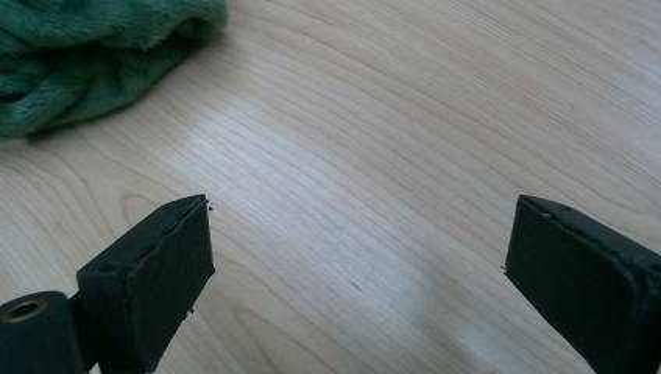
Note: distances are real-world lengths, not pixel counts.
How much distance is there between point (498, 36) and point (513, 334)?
0.14 meters

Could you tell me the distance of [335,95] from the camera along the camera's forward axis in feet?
0.52

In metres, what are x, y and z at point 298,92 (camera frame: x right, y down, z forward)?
(-0.014, -0.045, 0.159)

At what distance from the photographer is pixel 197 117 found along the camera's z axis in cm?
15.2

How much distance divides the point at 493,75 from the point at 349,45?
72 mm

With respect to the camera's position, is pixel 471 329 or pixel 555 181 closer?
pixel 471 329

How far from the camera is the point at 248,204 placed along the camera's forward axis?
135 millimetres

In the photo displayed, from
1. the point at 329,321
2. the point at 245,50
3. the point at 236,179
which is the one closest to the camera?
the point at 329,321

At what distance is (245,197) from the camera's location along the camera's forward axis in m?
0.14

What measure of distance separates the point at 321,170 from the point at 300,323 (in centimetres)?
6.0

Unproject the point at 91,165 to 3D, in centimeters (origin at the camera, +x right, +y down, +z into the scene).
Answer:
(-10.0, -0.9, 14.1)

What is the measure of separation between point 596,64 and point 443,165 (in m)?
0.10

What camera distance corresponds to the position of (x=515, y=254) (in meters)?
0.09

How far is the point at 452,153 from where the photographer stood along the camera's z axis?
14.7 cm

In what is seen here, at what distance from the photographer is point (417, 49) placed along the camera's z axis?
6.73 inches

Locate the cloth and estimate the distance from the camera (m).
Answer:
[94, 53], 0.135 m

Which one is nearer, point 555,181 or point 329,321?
point 329,321

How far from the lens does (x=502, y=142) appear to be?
5.87 inches
